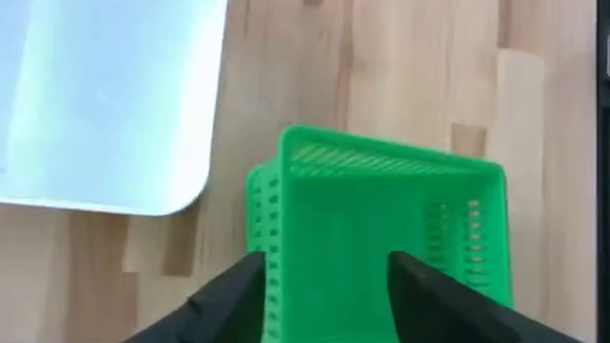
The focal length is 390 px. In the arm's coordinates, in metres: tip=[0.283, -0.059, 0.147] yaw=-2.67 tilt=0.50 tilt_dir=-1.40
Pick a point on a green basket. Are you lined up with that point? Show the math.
Green basket: pixel (357, 198)
Spot straight below the gripper: (272, 261)
Offset right in the picture ≈ 0.057 m
Offset up in the picture ≈ 0.044 m
Picture right, in the arm's axes = (cos(yaw), sin(yaw)) = (cos(-2.67), sin(-2.67)) = (-0.891, -0.454)
Picture up, in the arm's axes = (-sin(yaw), cos(yaw)) = (0.454, -0.891)
Move = offset right × picture right + offset up × picture up = 0.057 × (-0.891, -0.454) + 0.044 × (0.454, -0.891) = (-0.031, -0.065) m
Goal = tip + move = (0.283, -0.059) + (-0.031, -0.065) = (0.252, -0.124) m
Length of the move = √((-0.031)² + (-0.065)²) = 0.072 m
Lined up (within 0.02 m)? 0.072 ≥ 0.02, so no
